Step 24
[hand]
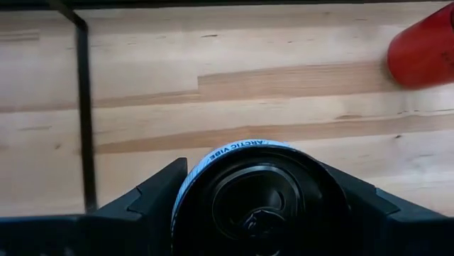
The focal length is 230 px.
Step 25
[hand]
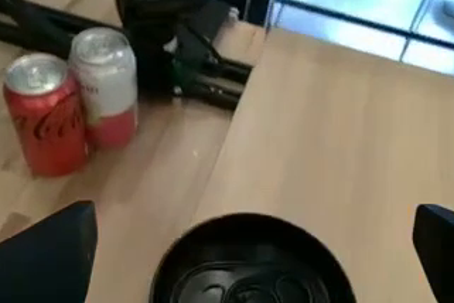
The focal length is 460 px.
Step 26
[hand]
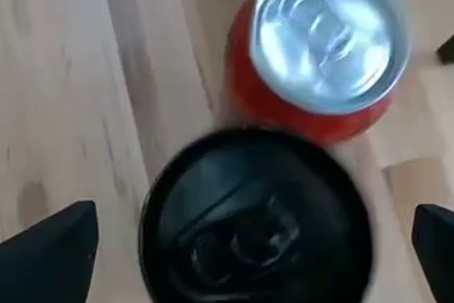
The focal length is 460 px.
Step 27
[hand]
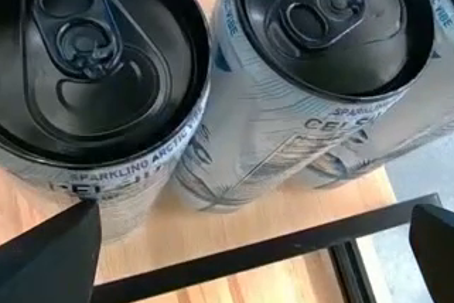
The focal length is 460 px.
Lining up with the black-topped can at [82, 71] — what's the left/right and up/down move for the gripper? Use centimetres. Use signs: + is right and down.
[-3.9, -3.6]
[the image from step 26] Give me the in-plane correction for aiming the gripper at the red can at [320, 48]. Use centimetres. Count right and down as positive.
[2.1, -3.1]
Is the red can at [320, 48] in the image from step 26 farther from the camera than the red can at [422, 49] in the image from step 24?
no
